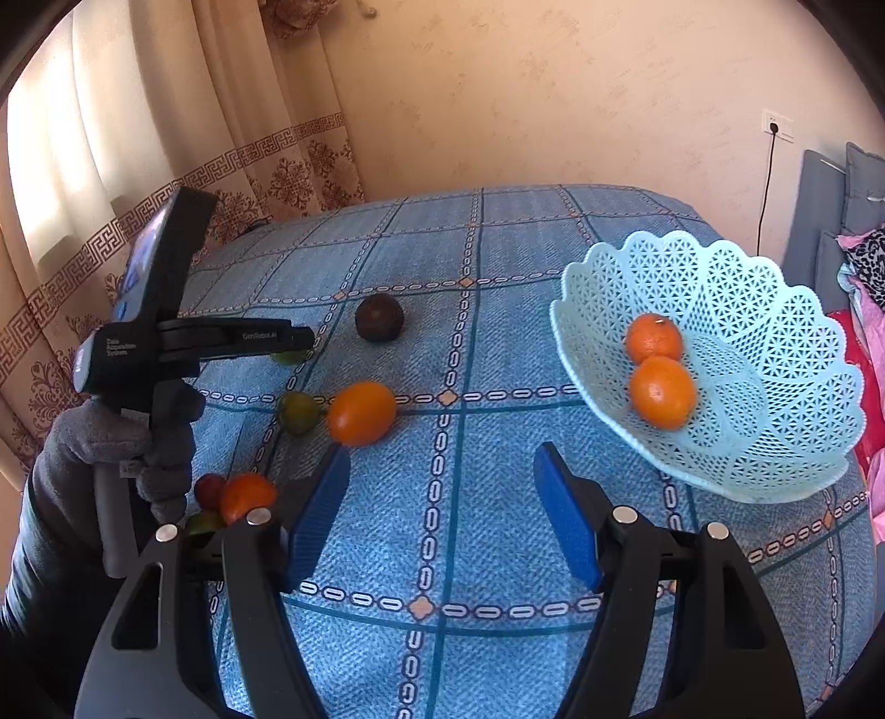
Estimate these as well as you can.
> Sliding the dark brown fruit located at (379, 313) toward the orange fruit located at (662, 385)? Push it right or left, as the camera sees it?
Right
> Someone behind the camera has a finger on the dark brown fruit located at (379, 313). Should I tell them to slide it right or left to reach the orange fruit located at (662, 385)?
Right
